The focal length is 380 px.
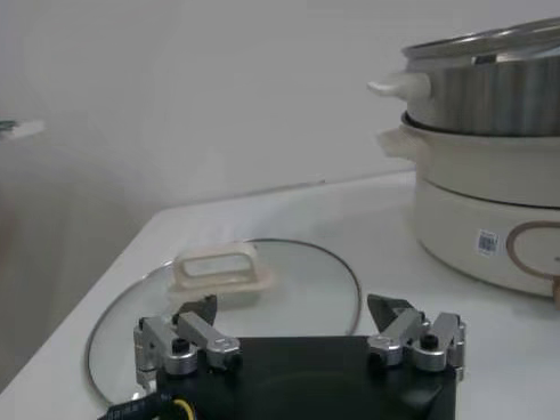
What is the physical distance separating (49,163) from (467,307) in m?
0.735

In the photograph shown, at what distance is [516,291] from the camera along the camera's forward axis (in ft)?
1.123

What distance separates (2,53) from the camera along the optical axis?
24.87 inches

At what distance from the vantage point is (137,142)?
692 millimetres

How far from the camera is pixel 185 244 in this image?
1.861 ft

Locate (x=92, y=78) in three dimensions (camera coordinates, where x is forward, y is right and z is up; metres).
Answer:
(0.648, -0.327, 0.230)

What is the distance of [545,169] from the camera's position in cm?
28.1

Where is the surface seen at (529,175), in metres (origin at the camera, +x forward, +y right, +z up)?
(0.290, 0.193, 0.027)

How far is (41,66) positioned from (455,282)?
72.2 cm

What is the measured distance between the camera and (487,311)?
0.328 metres

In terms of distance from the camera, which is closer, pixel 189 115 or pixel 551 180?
pixel 551 180

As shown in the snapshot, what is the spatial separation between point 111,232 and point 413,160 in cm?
62.2

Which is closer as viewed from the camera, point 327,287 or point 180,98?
point 327,287

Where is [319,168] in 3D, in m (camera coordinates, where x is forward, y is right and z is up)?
(0.708, 0.075, 0.078)

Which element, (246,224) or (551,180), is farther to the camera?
(246,224)

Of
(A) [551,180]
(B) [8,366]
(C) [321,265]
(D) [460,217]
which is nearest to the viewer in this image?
(A) [551,180]

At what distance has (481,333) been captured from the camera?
0.304 metres

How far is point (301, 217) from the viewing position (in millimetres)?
592

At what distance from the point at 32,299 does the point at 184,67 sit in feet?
2.035

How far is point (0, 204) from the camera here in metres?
0.738

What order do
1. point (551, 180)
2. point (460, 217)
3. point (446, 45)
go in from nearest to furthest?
point (551, 180) → point (446, 45) → point (460, 217)

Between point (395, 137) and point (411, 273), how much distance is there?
14.5cm

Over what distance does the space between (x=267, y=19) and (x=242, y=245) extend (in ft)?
1.367
